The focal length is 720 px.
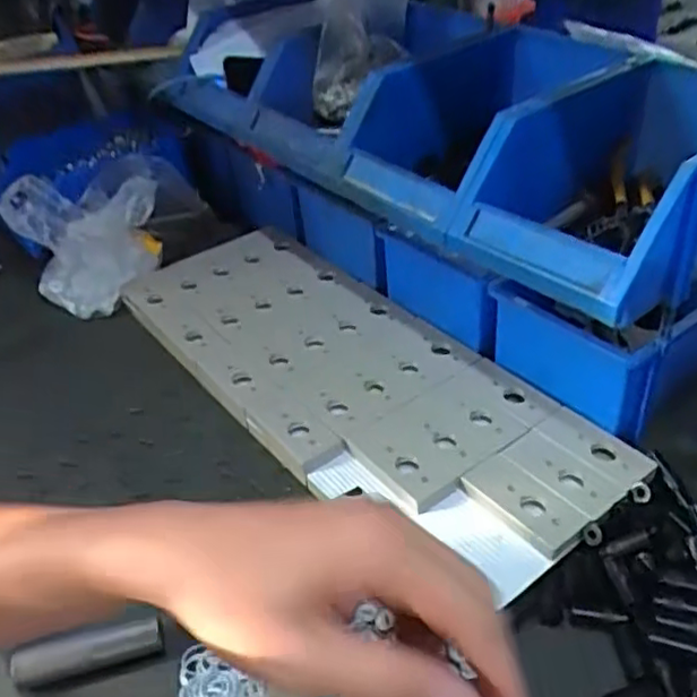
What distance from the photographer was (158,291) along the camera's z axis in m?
0.811

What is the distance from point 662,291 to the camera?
1.692 feet

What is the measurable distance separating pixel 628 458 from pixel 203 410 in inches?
14.74

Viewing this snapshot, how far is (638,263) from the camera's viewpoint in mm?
470

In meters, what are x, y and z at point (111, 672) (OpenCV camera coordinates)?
(-0.156, 0.214, 0.476)

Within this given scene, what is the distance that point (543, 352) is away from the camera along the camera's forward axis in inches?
25.96

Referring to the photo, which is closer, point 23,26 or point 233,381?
point 233,381

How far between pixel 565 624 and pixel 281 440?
27.0 cm

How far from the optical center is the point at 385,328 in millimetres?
745

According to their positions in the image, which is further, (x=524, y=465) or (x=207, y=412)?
(x=207, y=412)

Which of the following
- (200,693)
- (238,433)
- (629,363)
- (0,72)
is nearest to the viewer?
(200,693)

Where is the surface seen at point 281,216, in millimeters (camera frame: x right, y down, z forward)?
(-86, -169, 920)

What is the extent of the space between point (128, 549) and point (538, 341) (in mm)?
455

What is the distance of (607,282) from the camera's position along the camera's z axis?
1.562ft

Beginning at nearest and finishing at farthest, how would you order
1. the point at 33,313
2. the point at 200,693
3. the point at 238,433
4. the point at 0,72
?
1. the point at 200,693
2. the point at 238,433
3. the point at 33,313
4. the point at 0,72

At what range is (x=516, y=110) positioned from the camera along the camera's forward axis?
0.566 m

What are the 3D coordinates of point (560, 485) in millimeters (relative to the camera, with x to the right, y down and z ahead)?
(165, 107, 559)

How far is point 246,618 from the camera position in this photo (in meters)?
0.268

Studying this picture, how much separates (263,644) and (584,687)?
27.7cm

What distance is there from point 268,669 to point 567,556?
0.315 metres

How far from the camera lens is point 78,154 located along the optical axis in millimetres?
975

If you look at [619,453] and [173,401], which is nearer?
[619,453]

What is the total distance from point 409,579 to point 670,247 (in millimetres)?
337
